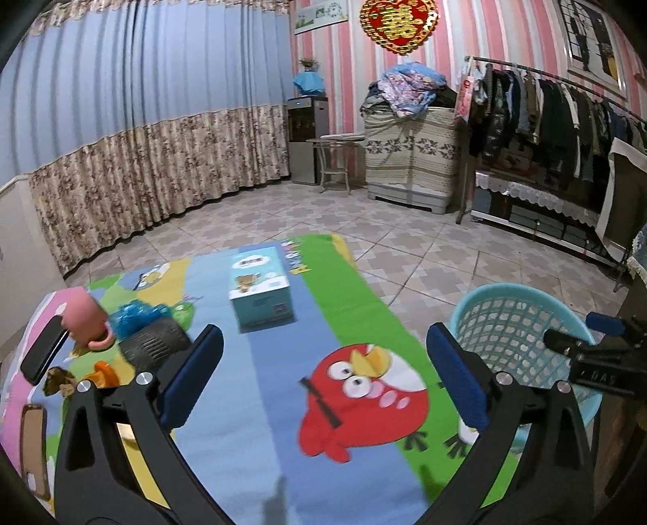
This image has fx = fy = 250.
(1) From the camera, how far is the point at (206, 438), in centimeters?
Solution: 16.1 centimeters
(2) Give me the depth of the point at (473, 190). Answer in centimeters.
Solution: 173.9 centimeters
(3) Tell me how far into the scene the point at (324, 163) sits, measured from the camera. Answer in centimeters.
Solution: 254.2 centimeters
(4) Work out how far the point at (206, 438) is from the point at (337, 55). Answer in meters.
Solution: 3.098 meters
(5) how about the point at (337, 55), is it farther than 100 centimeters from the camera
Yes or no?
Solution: yes
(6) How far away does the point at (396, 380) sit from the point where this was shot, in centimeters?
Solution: 21.7 centimeters
